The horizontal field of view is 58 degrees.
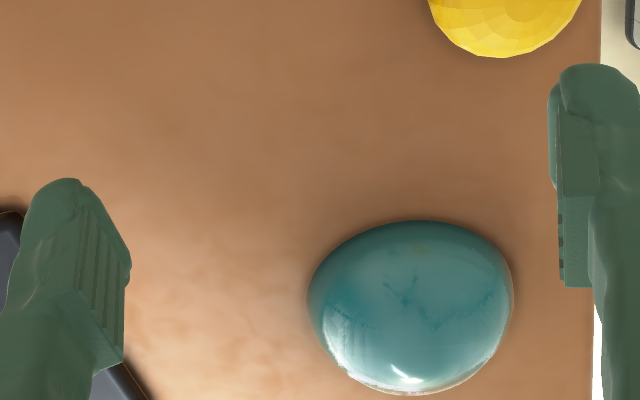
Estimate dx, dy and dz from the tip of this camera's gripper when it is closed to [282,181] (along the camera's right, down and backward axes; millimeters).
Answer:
(-19, -4, -156)

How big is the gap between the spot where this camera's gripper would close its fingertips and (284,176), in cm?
15.5

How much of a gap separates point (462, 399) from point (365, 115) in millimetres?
225

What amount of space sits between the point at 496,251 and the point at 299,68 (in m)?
0.15

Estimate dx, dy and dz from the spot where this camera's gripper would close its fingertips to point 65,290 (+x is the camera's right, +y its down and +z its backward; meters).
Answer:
(-0.046, 0.022, 0.031)

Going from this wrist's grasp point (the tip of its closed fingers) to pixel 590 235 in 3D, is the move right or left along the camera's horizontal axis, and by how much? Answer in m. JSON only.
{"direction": "right", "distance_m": 0.044}

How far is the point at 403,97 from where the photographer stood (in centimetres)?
26.6

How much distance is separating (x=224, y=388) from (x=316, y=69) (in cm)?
22.9

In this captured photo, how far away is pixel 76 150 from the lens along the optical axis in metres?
0.28

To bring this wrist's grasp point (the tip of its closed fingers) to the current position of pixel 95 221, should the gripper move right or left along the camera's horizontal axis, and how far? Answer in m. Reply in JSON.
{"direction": "left", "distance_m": 0.050}

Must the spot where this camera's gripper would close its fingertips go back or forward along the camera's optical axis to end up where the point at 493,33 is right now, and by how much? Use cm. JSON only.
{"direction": "forward", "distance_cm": 6.1}

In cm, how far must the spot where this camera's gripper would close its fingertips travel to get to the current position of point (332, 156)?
14.9

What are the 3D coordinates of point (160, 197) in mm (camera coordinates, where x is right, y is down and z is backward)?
(-81, -1, -296)

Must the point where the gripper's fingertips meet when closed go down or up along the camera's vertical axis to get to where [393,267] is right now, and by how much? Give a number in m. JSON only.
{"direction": "down", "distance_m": 0.040}

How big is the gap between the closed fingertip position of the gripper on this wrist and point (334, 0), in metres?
0.13

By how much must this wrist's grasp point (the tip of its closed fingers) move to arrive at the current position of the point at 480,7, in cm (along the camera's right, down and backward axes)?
(5.3, -5.8, -5.6)

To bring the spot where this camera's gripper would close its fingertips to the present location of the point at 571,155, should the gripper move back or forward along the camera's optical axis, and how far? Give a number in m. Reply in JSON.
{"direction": "back", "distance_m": 0.036}

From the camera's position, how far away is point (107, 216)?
0.14 metres

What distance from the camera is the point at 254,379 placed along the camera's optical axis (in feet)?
1.24

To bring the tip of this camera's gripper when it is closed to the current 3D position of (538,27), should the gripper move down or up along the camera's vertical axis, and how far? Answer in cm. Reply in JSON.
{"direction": "up", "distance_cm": 5.2}
